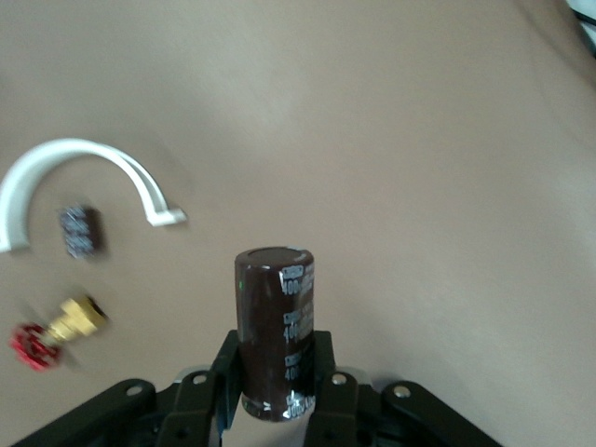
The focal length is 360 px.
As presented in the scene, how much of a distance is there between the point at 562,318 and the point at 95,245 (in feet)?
1.532

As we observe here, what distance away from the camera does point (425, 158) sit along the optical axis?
1.126 ft

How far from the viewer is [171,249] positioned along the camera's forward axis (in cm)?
36.6

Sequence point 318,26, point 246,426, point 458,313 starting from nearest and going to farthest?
point 318,26 < point 458,313 < point 246,426

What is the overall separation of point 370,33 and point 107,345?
16.18 inches

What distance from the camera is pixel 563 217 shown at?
34.2cm

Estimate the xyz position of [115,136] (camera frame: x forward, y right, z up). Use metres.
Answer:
(0.357, -0.185, 0.091)

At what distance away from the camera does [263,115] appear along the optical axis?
0.347 metres

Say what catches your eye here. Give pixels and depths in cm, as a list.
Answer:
- dark brown capacitor (275, 333): 12.8 cm

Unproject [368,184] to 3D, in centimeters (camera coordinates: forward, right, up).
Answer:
(34.9, 6.5, 4.1)

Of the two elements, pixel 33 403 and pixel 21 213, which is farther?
pixel 33 403

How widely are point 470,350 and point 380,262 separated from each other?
0.129 meters

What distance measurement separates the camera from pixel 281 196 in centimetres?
35.4

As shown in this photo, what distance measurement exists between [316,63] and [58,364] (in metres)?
0.413

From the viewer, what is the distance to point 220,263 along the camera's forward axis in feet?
1.198

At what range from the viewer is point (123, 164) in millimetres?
343

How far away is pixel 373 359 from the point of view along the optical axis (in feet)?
1.207

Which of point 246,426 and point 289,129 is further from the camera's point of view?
point 246,426
